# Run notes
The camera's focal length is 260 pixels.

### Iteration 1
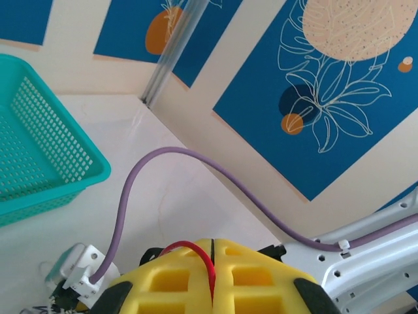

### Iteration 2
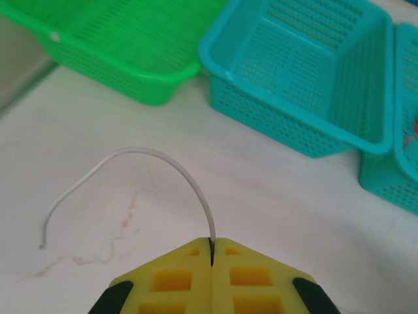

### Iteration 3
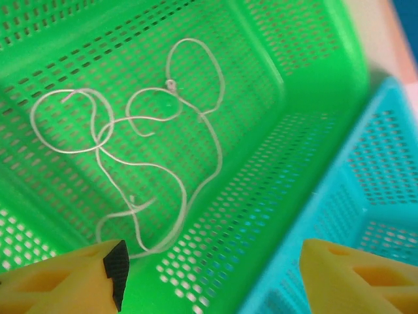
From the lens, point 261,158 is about 27.7 cm away.
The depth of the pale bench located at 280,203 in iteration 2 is 35.2 cm.
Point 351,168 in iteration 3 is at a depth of 39.3 cm.
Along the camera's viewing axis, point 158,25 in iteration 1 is 75.9 cm out.
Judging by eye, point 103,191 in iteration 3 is 21.8 cm from the camera.
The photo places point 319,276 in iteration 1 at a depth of 24.0 cm.
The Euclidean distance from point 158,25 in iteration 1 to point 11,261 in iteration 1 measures 68.2 cm.
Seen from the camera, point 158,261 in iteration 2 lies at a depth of 7.4 cm.
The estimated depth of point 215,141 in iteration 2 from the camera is 37.3 cm.
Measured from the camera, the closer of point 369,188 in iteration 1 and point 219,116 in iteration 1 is point 369,188 in iteration 1.
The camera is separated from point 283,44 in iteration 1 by 69.8 cm.
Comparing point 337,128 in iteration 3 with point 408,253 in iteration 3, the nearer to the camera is point 337,128 in iteration 3.
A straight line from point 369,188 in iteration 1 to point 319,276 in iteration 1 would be 52.1 cm long.
